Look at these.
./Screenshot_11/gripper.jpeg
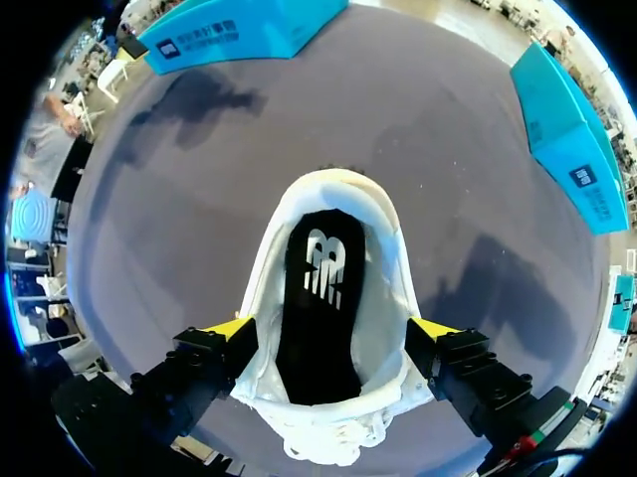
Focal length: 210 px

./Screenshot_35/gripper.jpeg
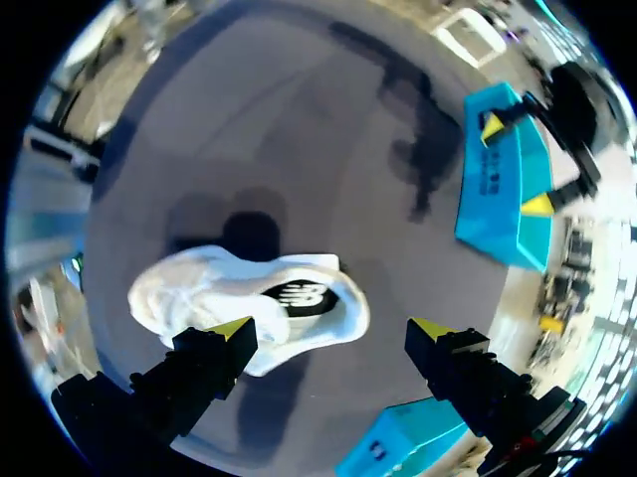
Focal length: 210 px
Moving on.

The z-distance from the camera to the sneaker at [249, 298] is sixteen centimetres.
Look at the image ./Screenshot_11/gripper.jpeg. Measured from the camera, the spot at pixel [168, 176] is twenty-one centimetres away.
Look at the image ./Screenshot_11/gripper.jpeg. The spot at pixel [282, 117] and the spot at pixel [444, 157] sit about nineteen centimetres from each other.
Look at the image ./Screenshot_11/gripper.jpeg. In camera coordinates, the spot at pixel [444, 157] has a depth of twenty centimetres.
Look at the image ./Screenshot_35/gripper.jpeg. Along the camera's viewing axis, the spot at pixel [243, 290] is sixteen centimetres out.
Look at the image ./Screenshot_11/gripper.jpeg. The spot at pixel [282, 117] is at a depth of twenty-one centimetres.
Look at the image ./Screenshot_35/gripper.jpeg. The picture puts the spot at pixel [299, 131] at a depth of twenty-five centimetres.
